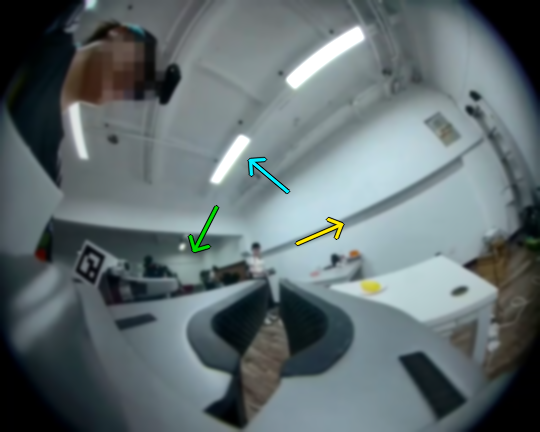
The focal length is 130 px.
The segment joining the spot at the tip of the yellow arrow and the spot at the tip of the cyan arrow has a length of 7.8 ft.
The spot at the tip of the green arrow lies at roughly 20.7 ft from the camera.
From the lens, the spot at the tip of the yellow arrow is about 6.8 ft away.
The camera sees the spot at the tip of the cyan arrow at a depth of 9.2 ft.
